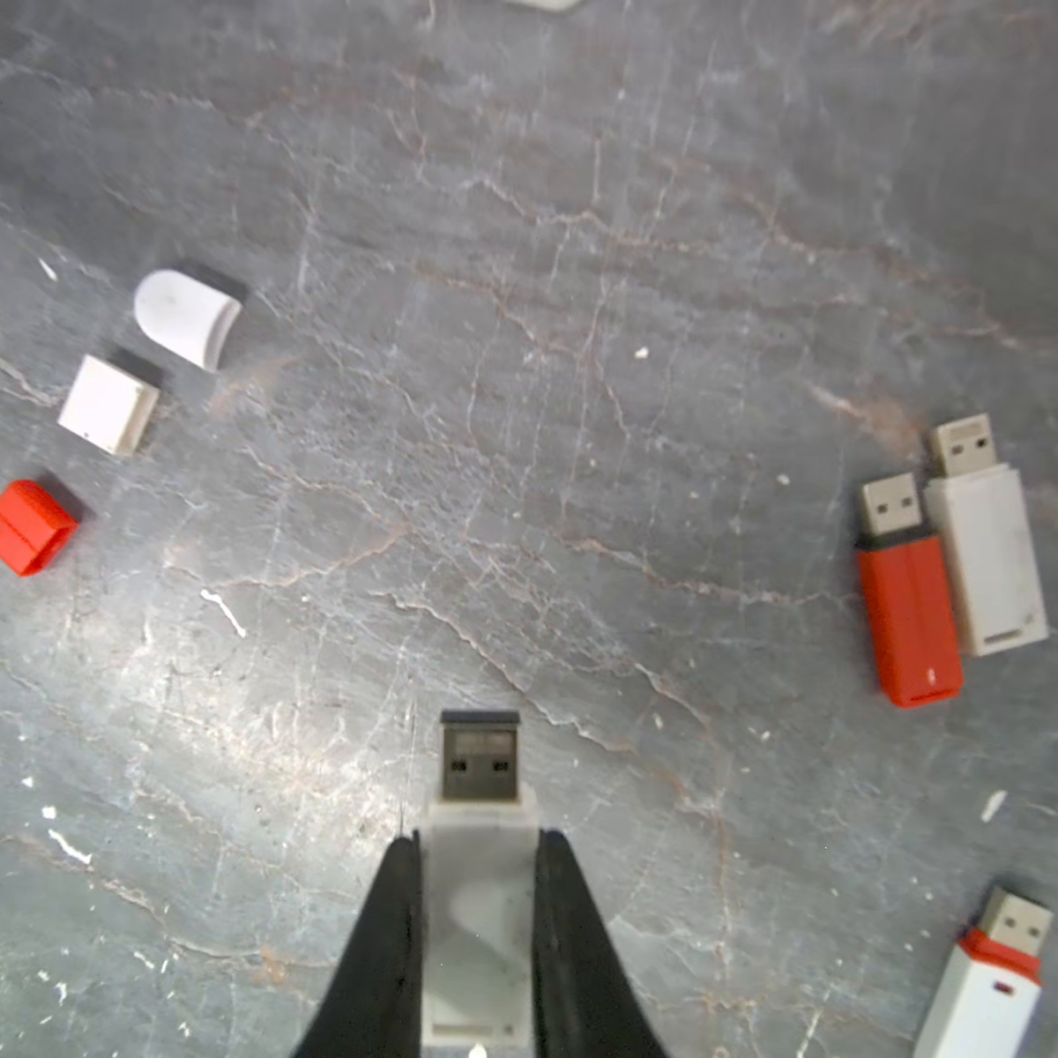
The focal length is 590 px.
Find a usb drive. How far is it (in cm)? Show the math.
Location: (978, 504)
Opposite edges: (955, 420), (1013, 647)
Size in the image = sqrt((1013 - 955)^2 + (647 - 420)^2) = 234 px
Actual size ≈ 5.4 cm
Distance from the camera = focal length * actual size / size in the image = 590 * 5.4 / 234 = 13.6 cm
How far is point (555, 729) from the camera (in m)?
0.155
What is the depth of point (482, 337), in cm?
14.9
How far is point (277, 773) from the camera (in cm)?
15.7
